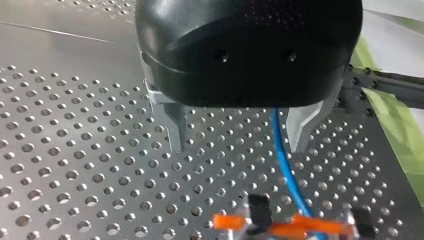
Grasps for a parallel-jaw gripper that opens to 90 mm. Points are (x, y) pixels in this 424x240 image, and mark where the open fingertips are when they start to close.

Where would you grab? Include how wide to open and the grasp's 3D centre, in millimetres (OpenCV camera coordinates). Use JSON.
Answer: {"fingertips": [[265, 162], [299, 167]], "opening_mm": 34, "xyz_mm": [64, 34, 288]}

